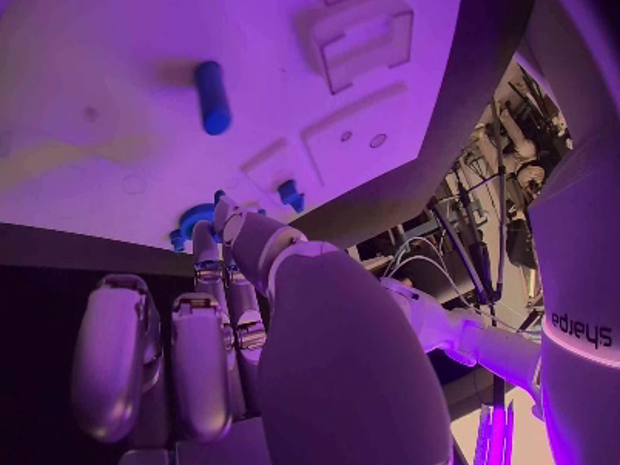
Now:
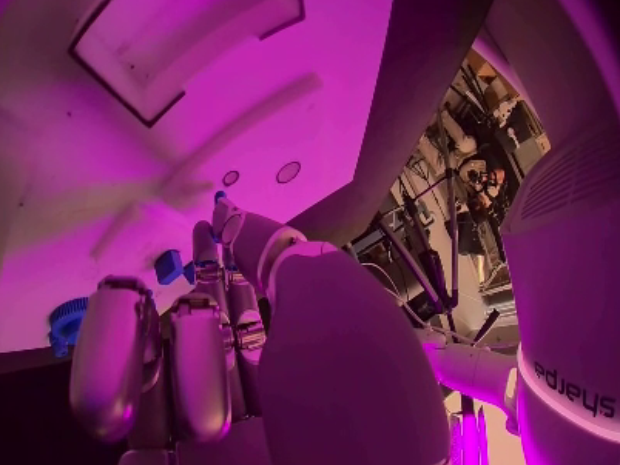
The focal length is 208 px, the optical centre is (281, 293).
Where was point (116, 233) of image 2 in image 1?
[264, 155]
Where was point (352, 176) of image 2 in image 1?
[417, 154]
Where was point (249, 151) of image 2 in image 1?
[360, 122]
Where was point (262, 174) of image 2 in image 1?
[363, 139]
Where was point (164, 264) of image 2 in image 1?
[285, 189]
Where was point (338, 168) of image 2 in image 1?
[408, 146]
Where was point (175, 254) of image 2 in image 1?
[293, 184]
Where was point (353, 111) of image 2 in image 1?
[423, 106]
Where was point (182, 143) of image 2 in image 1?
[326, 107]
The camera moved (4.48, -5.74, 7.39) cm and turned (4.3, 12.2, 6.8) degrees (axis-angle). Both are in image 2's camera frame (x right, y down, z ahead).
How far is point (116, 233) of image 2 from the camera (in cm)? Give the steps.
Same point in image 1: (264, 155)
Lens distortion: too large to triangulate
Depth ~ 11.5 cm
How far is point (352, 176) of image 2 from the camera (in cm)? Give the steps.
Same point in image 1: (417, 154)
Lens distortion: too large to triangulate
Depth ~ 24.2 cm
